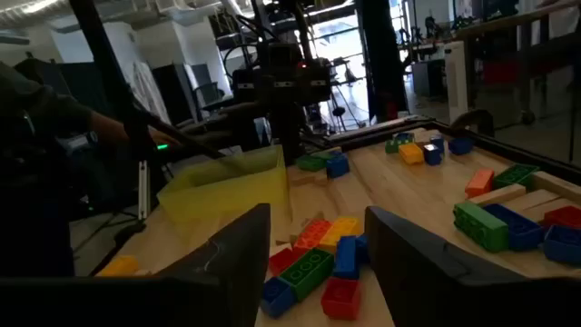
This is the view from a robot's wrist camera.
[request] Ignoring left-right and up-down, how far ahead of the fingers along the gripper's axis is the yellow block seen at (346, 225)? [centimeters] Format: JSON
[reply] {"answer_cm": 25}
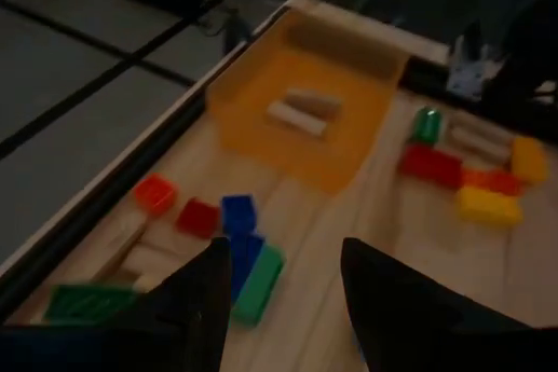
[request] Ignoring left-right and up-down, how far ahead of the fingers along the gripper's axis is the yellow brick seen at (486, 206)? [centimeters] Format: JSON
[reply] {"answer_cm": 27}
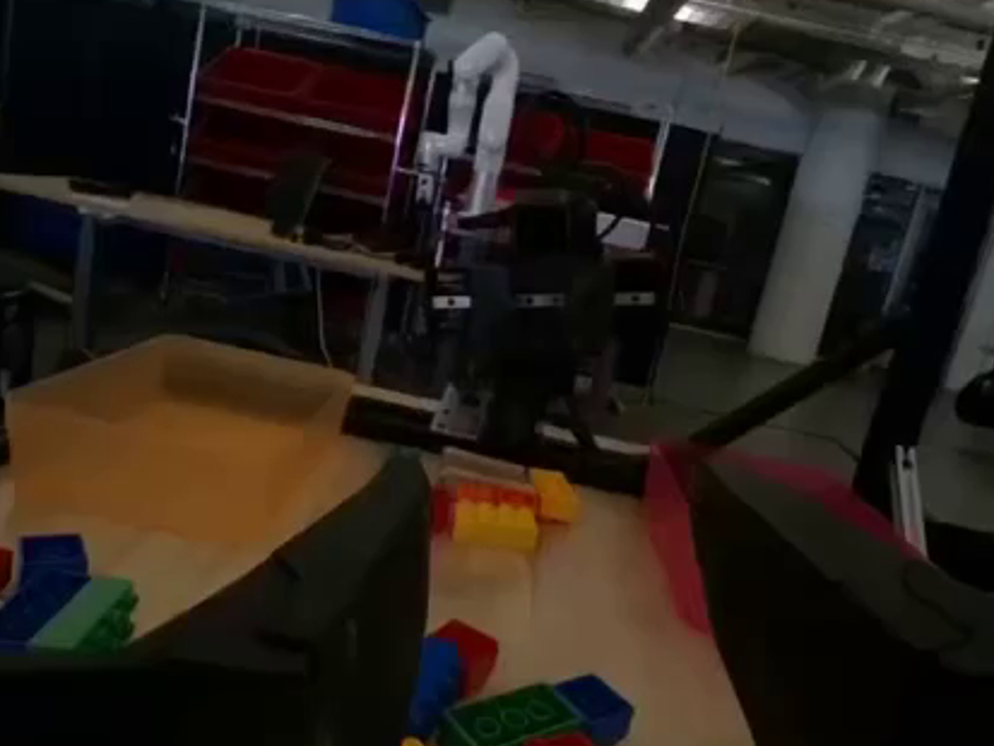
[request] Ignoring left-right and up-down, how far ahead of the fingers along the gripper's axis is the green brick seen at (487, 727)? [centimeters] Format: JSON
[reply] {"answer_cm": 19}
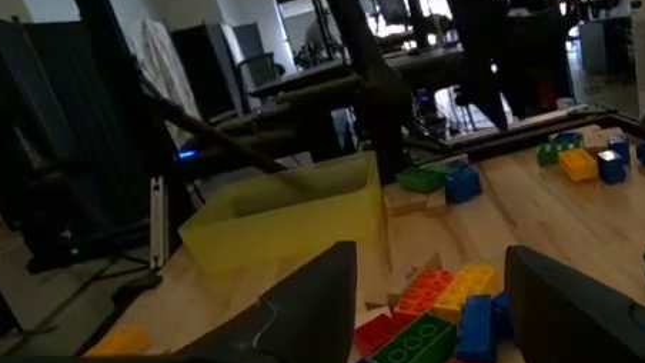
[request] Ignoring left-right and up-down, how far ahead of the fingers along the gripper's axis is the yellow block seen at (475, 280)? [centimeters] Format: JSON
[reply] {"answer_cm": 25}
